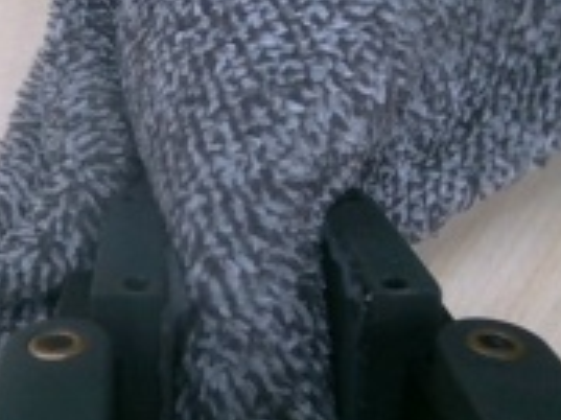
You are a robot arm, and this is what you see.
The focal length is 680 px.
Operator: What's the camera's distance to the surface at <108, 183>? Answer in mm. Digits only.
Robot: 97
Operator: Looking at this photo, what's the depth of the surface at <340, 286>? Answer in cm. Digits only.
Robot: 7.9
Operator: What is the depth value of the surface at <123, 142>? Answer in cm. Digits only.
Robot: 9.8
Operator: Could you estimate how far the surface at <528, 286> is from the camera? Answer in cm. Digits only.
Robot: 13.6
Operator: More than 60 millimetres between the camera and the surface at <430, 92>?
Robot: yes
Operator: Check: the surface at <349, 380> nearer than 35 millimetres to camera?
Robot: no
